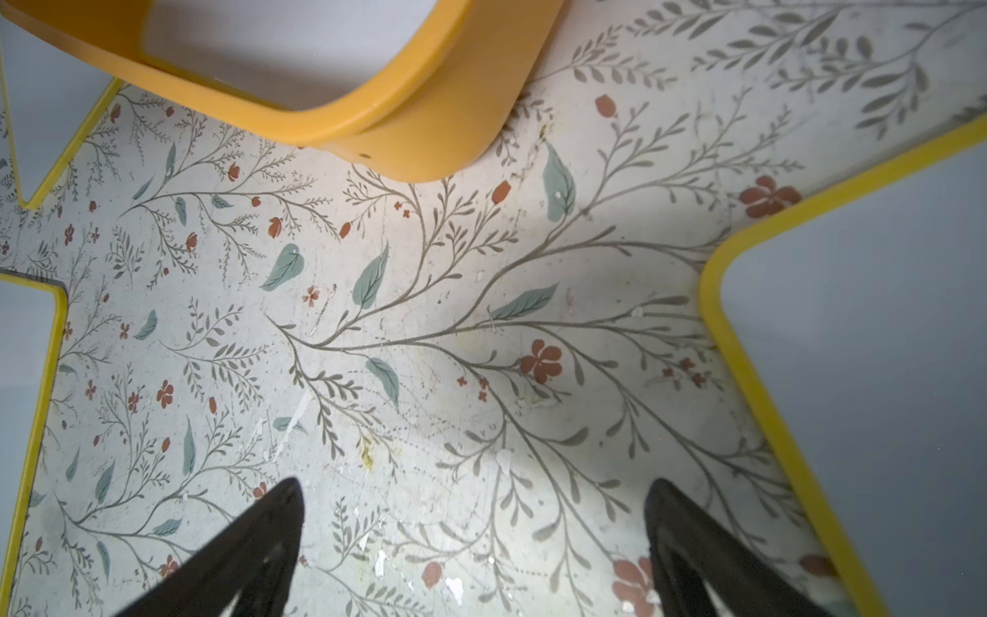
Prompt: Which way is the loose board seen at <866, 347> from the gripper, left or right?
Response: right

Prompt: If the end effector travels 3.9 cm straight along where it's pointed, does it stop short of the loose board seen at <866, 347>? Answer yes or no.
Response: no

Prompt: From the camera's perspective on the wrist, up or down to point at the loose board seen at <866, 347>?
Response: up

